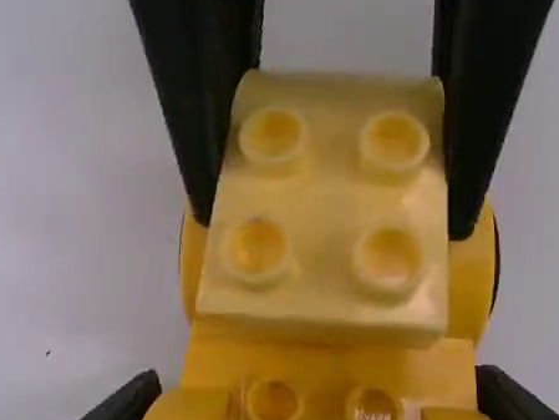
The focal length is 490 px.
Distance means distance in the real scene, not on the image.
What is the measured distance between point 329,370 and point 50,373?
67 mm

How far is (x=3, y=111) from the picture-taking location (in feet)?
0.492

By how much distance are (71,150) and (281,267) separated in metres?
0.098

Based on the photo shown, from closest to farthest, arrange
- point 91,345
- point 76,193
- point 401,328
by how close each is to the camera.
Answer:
point 401,328 → point 91,345 → point 76,193

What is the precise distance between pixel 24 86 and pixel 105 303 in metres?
0.080

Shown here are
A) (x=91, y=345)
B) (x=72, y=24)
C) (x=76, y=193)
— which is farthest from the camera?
(x=72, y=24)

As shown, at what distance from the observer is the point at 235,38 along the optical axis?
84 mm

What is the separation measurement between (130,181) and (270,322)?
0.260 ft

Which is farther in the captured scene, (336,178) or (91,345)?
(91,345)

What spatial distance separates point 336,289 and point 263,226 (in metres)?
0.014

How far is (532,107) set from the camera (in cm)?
13.6

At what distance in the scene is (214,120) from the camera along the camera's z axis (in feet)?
0.236

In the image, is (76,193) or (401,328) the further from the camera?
(76,193)

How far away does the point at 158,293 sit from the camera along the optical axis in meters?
0.116

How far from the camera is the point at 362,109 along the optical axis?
76mm

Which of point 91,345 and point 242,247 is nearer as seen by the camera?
point 242,247

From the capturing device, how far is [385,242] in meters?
0.067

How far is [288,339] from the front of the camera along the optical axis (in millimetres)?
77

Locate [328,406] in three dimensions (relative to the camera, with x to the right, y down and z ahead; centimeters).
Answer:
(0.8, 3.1, 7.6)

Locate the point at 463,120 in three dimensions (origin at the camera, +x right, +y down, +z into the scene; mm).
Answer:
(25, -12, 65)

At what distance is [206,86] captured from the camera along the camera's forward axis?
0.224ft

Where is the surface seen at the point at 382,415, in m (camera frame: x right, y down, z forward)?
(0.016, 0.032, 0.075)
